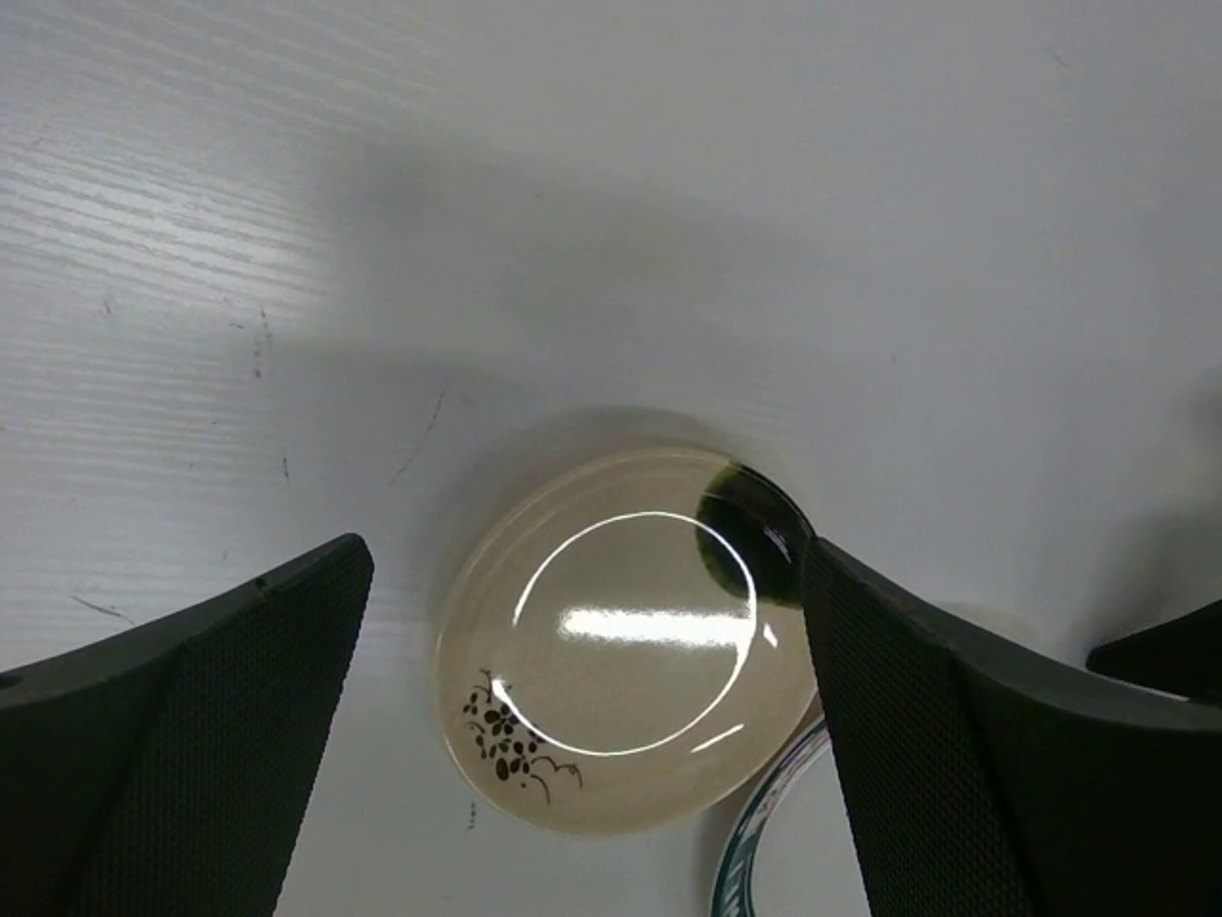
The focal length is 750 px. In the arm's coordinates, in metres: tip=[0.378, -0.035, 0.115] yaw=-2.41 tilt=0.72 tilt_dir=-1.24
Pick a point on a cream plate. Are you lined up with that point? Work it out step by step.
Cream plate: at (625, 673)
Where the gripper would land if it went straight down: (491, 448)
Offset right in the picture ≈ 0.048 m
Offset up in the picture ≈ -0.087 m
Picture right, in the arm's axes = (cos(yaw), sin(yaw)) = (cos(-2.41), sin(-2.41)) = (-0.744, -0.668)
Picture up, in the arm's axes = (-sin(yaw), cos(yaw)) = (0.668, -0.744)
Move = offset right × picture right + offset up × picture up = 0.048 × (-0.744, -0.668) + (-0.087) × (0.668, -0.744) = (-0.094, 0.033) m
Goal = tip + move = (0.378, -0.035) + (-0.094, 0.033) = (0.284, -0.002) m
Distance to move = √((-0.094)² + 0.033²) = 0.100 m
Lined up (within 0.02 m)? 0.100 ≥ 0.02, so no
